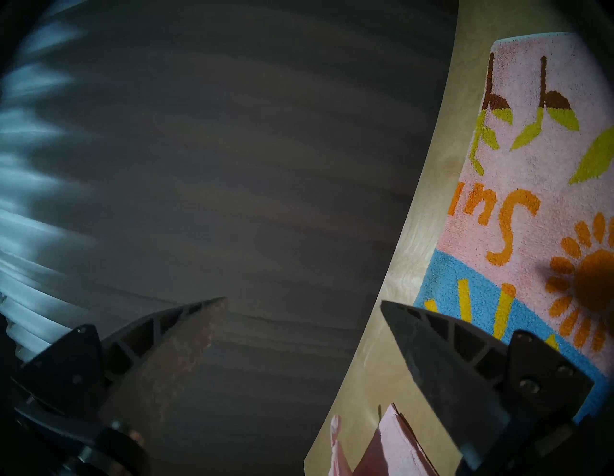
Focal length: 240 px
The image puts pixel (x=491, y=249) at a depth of 21.4cm.
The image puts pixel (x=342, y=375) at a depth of 121.8cm.
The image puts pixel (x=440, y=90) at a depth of 79.5cm.
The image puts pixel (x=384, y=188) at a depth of 91.2cm.
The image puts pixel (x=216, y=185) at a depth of 85.8cm.
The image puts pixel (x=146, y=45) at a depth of 66.6cm.
